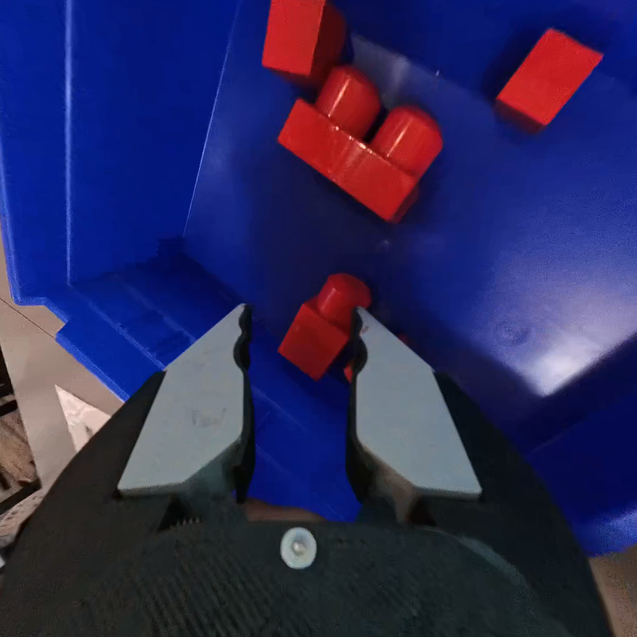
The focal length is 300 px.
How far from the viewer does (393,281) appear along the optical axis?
17.5cm

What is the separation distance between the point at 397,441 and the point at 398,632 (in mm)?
36

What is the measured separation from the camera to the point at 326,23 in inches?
5.19

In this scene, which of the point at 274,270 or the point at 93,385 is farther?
the point at 93,385

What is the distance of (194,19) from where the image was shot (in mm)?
150

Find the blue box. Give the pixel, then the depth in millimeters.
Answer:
[116, 169], 160 millimeters

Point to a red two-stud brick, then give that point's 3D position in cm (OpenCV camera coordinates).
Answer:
[351, 165], at (1.3, -6.3, 13.3)

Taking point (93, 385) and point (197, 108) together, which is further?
point (93, 385)

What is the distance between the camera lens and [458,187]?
0.15 meters

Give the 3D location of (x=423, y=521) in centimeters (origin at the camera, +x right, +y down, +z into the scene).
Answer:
(2.1, 4.1, 6.1)

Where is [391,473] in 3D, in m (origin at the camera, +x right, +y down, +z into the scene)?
(0.015, 0.034, 0.064)

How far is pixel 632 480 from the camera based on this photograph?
0.12 m

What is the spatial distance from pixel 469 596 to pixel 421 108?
17.1 cm

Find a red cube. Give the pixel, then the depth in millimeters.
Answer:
[299,31], 133 millimeters

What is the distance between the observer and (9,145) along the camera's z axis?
12.1 cm

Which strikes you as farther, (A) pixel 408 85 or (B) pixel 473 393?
(B) pixel 473 393

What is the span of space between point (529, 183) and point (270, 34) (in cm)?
12.8

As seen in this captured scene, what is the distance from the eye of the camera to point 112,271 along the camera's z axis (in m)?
0.19

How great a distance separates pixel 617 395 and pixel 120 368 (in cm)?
24.5

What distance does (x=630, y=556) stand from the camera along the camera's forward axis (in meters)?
0.17

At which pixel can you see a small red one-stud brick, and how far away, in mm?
(312,344), 170 mm
